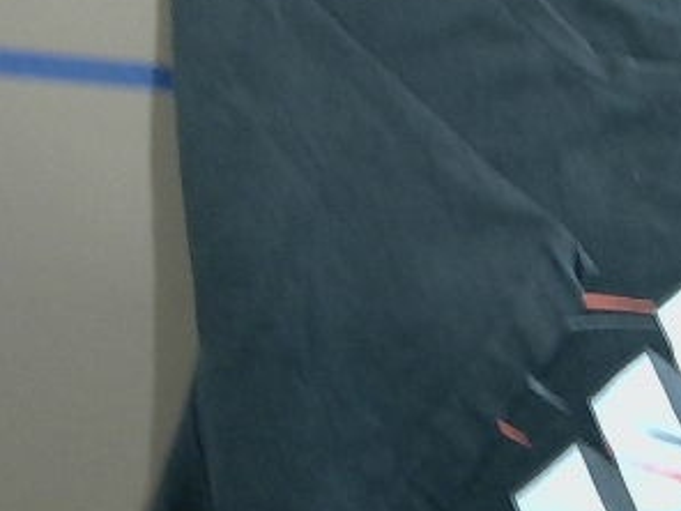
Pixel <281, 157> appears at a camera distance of 40.7 cm.
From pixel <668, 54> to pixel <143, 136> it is 23.9 cm.
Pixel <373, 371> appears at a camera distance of 40.7 cm.
